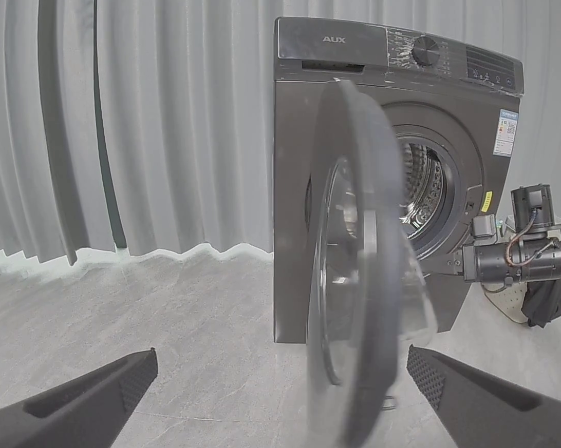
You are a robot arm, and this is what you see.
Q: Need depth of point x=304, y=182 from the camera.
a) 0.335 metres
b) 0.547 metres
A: b
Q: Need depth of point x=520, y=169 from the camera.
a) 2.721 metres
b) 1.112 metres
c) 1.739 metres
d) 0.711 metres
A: b
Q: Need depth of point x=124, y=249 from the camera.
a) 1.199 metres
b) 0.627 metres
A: a
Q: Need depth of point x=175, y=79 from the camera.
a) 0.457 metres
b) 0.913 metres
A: b
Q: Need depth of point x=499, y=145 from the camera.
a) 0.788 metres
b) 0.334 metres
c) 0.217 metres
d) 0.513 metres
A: d
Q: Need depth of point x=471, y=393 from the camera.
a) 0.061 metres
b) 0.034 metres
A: a
